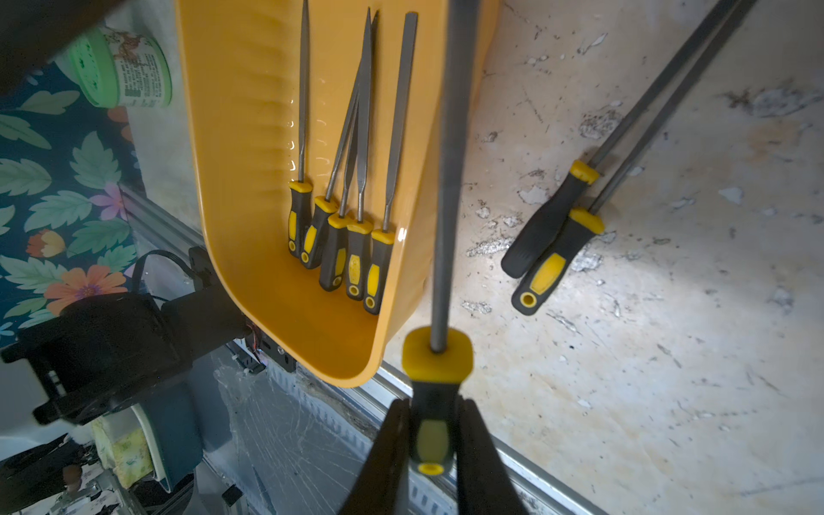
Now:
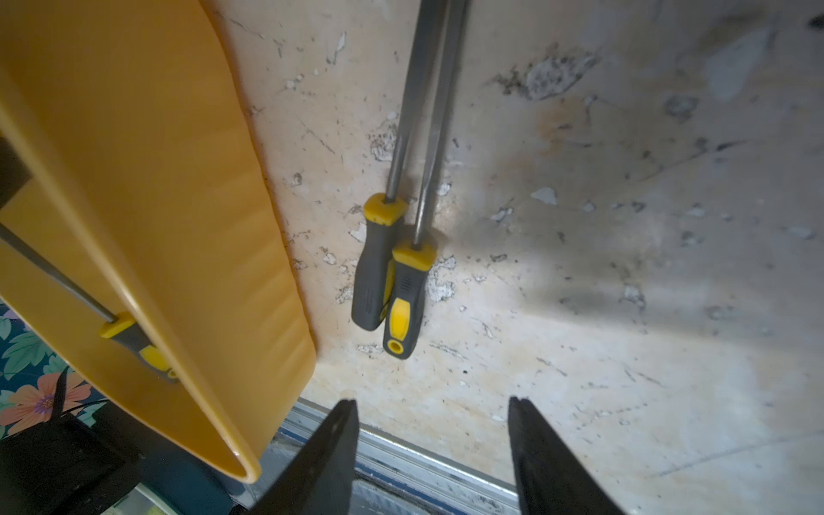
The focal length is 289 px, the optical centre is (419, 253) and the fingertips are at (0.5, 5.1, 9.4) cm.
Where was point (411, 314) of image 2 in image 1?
[561, 271]
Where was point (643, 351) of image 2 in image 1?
[774, 354]
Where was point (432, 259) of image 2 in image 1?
[603, 226]
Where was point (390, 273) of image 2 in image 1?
[558, 229]
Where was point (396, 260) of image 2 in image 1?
[572, 218]
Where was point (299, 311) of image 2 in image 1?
[432, 252]
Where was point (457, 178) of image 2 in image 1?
[652, 165]
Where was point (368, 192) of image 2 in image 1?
[558, 160]
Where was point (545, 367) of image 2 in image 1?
[663, 355]
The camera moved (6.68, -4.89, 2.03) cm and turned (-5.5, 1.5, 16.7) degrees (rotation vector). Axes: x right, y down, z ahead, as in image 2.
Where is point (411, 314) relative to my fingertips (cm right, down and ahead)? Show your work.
Same point in image 1: (561, 271)
Lens distortion: small
With the camera's turn undone = (561, 271) rotated by (5.5, -1.5, -16.7) degrees = (548, 203)
Disparity in x = 548 - 411 = 137 px
Pixels from centre = 548 - 419 = 129 px
Depth = (focal length * move right - pixels from centre * move ahead) / disparity = (289 * 6.68 - 129 * 2.03) / 137 = (1930.52 - 261.87) / 137 = 1668.65 / 137 = 12.2 cm
Right of the camera ≈ -0.3 cm
Down from the camera ≈ 2.4 cm
From the fingertips = (right, down, depth) - fingertips = (-0.3, 2.4, 12.2) - (0.5, 5.1, 9.4) = (-0.8, -2.7, 2.8) cm
Would closing now pinch that exact spot? no
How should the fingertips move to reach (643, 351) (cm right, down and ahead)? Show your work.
Same point in image 1: (774, 354)
Lens distortion: small
With the camera's turn undone = (774, 354) rotated by (5.5, -1.5, -16.7) degrees = (761, 222)
Disparity in y = 222 - 351 = -129 px
Pixels from centre = 222 - 253 = -31 px
Depth = (focal length * move down - pixels from centre * move ahead) / disparity = (289 * (-4.89) - (-31) * 2.03) / (-129) = (-1413.21 - (-62.93)) / (-129) = -1350.28 / (-129) = 10.5 cm
Right of the camera ≈ 8.1 cm
Down from the camera ≈ 3.3 cm
From the fingertips = (right, down, depth) - fingertips = (8.1, 3.3, 10.5) - (0.5, 5.1, 9.4) = (7.6, -1.8, 1.1) cm
Would closing now pinch that exact spot? no
